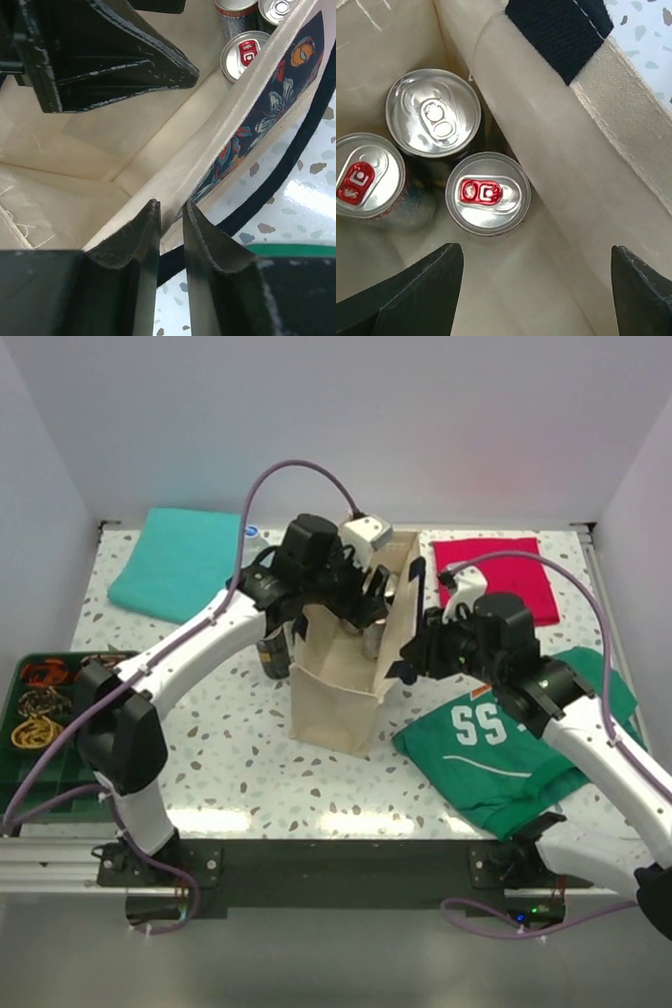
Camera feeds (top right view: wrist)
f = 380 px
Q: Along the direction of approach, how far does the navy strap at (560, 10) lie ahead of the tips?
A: Around 5.5 cm
